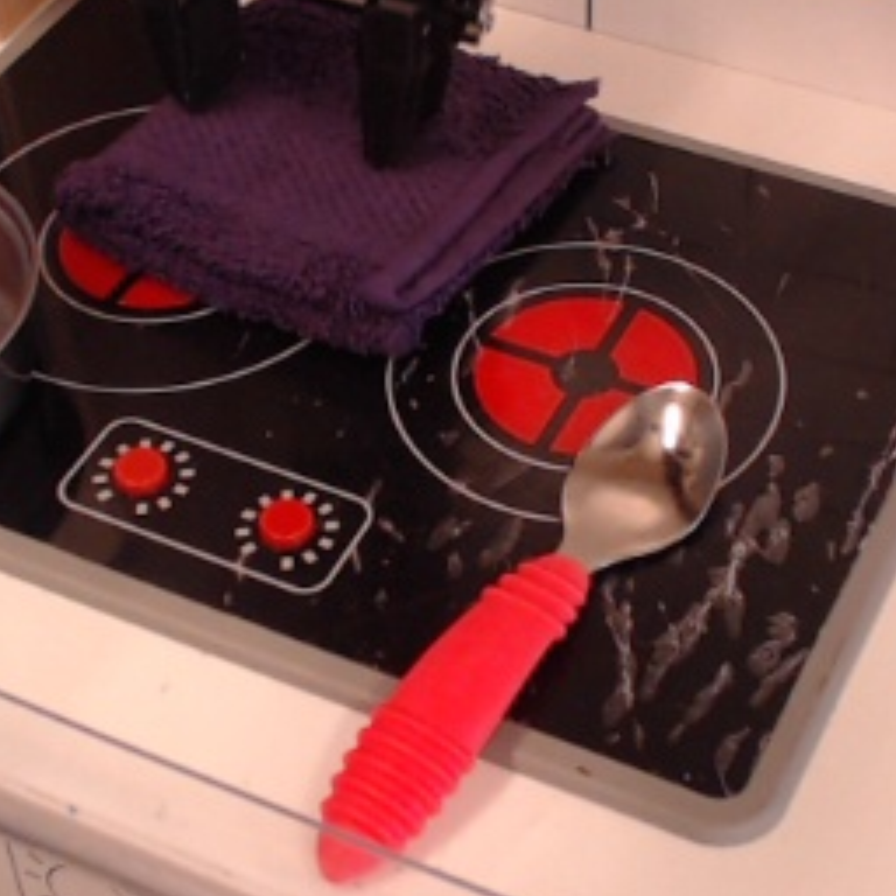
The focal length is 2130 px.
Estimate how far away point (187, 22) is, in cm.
52.7
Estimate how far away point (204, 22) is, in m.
0.535
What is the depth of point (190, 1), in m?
0.525
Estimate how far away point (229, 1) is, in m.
0.544
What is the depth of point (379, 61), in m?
0.501
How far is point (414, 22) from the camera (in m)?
0.491
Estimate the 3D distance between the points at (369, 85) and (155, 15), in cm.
5.8
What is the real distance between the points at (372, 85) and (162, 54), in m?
0.060
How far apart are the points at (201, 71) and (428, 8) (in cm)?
7.6
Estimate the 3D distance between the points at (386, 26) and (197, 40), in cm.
6.5
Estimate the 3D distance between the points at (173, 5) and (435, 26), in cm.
6.7
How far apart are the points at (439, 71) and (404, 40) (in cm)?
3.4
